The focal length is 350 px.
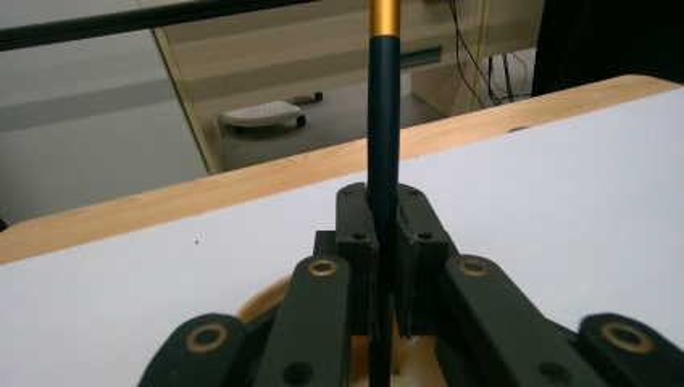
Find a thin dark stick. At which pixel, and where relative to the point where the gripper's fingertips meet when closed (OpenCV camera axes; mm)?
(384, 128), offset (-1, -21, -35)

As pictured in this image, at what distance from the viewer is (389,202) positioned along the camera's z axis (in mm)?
80

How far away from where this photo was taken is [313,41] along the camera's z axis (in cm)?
125.9

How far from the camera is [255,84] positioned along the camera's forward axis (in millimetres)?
1284

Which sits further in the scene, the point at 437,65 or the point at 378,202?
the point at 437,65

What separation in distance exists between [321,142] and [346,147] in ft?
4.24

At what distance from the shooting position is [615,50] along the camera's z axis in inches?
44.45

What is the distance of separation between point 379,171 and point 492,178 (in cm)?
24.5

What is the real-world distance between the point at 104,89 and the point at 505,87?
1691 mm

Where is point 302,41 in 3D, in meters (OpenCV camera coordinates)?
(-0.137, -0.542, 1.247)

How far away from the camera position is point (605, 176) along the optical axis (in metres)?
0.28

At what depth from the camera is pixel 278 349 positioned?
0.05m

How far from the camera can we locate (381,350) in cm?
9.6

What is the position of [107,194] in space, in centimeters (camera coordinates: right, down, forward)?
(-87.6, 0.8, 130.0)

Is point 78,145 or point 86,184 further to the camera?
point 86,184

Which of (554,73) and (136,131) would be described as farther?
(554,73)

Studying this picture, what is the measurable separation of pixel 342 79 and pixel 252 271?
1.25m

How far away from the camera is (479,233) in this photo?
24.2cm
